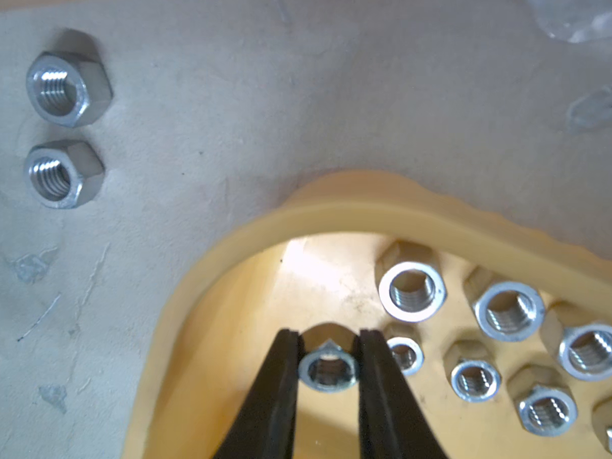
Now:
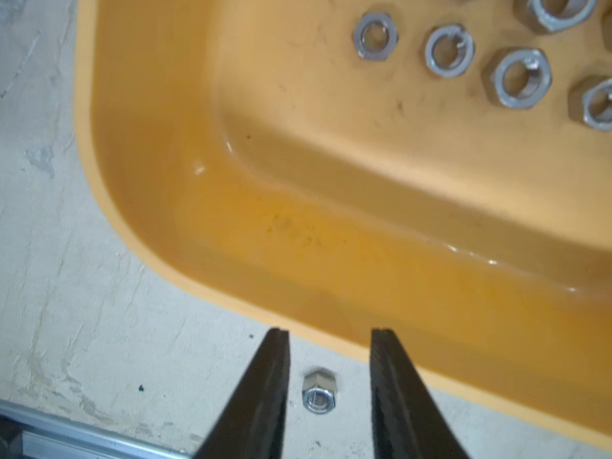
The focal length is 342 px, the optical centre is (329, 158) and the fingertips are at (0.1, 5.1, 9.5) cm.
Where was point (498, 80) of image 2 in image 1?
[526, 410]
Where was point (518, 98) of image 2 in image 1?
[545, 428]
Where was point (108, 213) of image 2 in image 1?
out of view
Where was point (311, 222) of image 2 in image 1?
out of view
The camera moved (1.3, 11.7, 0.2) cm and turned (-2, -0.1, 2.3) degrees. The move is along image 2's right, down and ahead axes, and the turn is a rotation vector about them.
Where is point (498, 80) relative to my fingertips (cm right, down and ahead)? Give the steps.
In image 1: (526, 410)
Lens distortion: small
Without the rotation = (526, 410) rotated by (2, 0.1, -2.3) degrees = (532, 384)
Shift in y = 384 − 80 = 304 px
Pixels from centre = 384 − 158 = 226 px
Depth = (focal length × move down − pixels from centre × move ahead) / shift = (342 × 11.7 − 226 × 0.2) / 304 = (4001.4 − 45.2) / 304 = 3956.2 / 304 = 13.0 cm
Right of the camera ≈ 6.5 cm
Down from the camera ≈ -2.8 cm
Offset = (right, down, depth) − fingertips = (6.5, -2.8, 13.0) − (0.1, 5.1, 9.5) = (6.4, -7.9, 3.5) cm
Between the fingers? no
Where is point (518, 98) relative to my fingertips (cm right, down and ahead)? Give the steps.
In image 1: (545, 428)
Lens distortion: small
Without the rotation = (545, 428) rotated by (2, 0.1, -2.3) degrees = (550, 401)
Shift in y = 401 − 98 = 303 px
Pixels from centre = 401 − 158 = 243 px
Depth = (focal length × move down − pixels from centre × move ahead) / shift = (342 × 11.7 − 243 × 0.2) / 303 = (4001.4 − 48.6) / 303 = 3952.8 / 303 = 13.0 cm
Right of the camera ≈ 7.2 cm
Down from the camera ≈ -2.1 cm
Offset = (right, down, depth) − fingertips = (7.2, -2.1, 13.0) − (0.1, 5.1, 9.5) = (7.1, -7.2, 3.5) cm
Between the fingers? no
